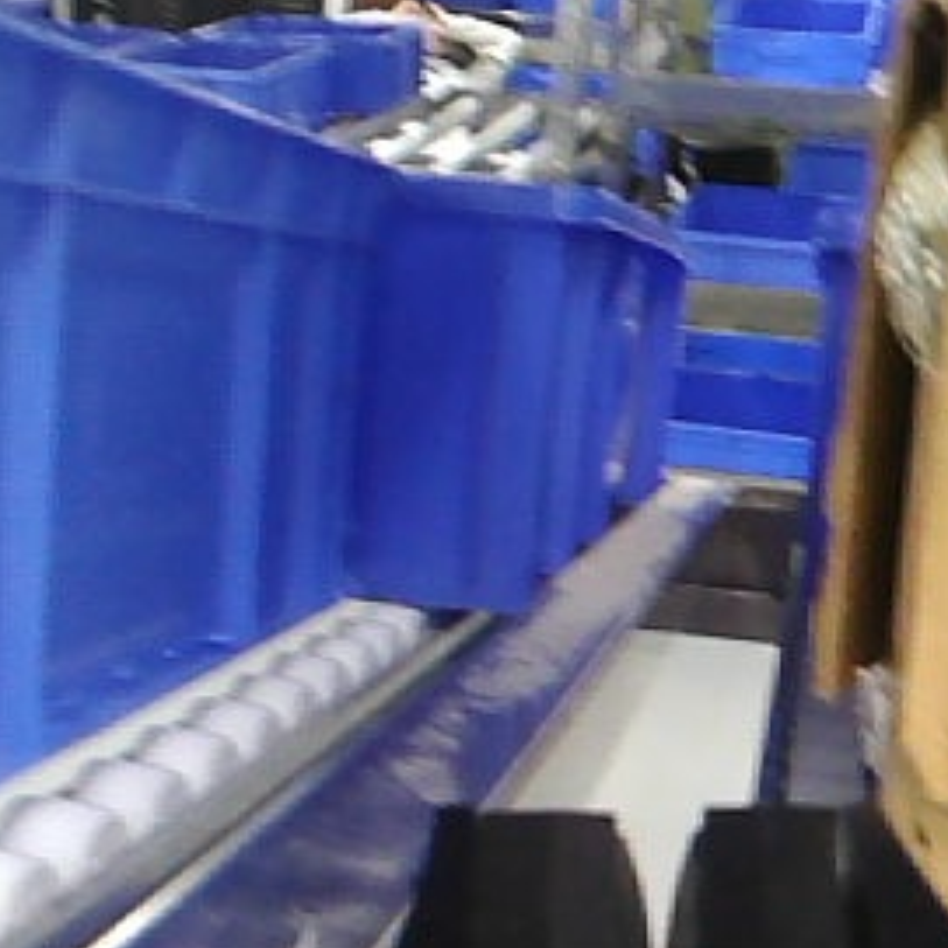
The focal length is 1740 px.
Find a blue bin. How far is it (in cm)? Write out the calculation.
Location: (522, 327)
Opposite edges: (494, 608), (535, 187)
Span in pixels = sqrt((535 - 494)^2 + (608 - 187)^2) = 423 px
True span: about 16.1 cm
Distance from the camera = focal length * true span / span in pixels = 1740 * 16.1 / 423 = 66.2 cm
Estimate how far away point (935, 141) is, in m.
0.338
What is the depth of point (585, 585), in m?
0.616
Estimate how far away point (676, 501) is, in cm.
92.3
